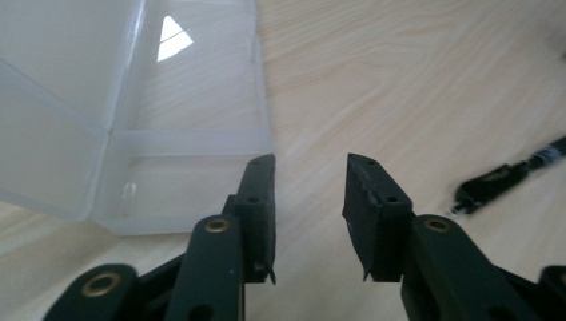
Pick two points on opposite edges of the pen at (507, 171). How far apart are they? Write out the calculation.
Actual span: about 1.3 cm
Opposite edges: (503, 164), (514, 185)
Span in pixels = sqrt((514 - 503)^2 + (185 - 164)^2) = 24 px
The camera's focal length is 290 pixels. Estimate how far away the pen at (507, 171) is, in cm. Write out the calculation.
Depth = focal length * actual span / span in pixels = 290 * 1.3 / 24 = 15.7 cm
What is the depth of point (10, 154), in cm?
14.0
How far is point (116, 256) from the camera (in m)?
0.124
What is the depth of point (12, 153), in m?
0.141
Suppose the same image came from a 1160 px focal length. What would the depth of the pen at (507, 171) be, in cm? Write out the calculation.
Depth = focal length * actual span / span in pixels = 1160 * 1.3 / 24 = 62.8 cm
